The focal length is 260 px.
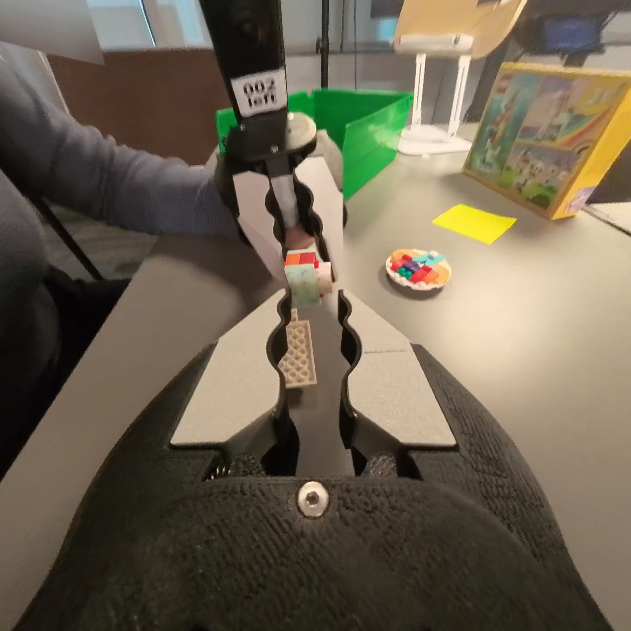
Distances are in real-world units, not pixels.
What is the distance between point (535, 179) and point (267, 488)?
48.7 centimetres

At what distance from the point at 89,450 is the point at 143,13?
10.932 feet

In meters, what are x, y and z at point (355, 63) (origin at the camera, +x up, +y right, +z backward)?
(2.195, 0.345, -2.303)

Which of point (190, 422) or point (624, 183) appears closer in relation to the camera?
point (190, 422)

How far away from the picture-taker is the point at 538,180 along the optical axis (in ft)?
1.170

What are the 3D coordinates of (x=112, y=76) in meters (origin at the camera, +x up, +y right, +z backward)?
(1.947, -1.650, -2.156)

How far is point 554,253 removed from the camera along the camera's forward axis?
29.9 centimetres

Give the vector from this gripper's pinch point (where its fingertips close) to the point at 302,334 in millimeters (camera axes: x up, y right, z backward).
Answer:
(-28, -9, -43)

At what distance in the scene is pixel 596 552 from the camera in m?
0.126

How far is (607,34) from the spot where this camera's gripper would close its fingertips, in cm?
391.8

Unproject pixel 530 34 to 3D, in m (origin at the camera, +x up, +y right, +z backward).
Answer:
(1.232, 0.944, -1.160)

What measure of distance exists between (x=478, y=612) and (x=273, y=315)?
9.4cm

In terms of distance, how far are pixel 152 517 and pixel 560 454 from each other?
210mm

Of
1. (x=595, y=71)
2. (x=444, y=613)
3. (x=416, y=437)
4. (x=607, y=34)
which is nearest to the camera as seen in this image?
(x=444, y=613)

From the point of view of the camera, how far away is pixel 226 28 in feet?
0.508

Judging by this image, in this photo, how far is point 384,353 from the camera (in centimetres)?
9.1

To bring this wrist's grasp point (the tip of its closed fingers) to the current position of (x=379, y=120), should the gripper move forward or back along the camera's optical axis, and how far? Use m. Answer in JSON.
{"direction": "forward", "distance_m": 0.233}

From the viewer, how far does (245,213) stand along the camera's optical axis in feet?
0.581

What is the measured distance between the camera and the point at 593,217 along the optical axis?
1.170ft

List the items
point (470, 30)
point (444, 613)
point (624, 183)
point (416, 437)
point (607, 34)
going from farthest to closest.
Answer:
point (607, 34)
point (470, 30)
point (624, 183)
point (416, 437)
point (444, 613)

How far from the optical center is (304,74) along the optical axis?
91.17 inches

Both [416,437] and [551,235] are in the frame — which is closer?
[416,437]

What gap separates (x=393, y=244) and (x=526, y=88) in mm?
286

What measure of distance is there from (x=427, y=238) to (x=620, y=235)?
0.233 metres

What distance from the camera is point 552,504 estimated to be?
140 mm

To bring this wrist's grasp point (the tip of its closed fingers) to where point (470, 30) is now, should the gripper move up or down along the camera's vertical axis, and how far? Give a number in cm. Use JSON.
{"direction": "up", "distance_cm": 46.9}

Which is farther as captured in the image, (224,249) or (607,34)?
(607,34)
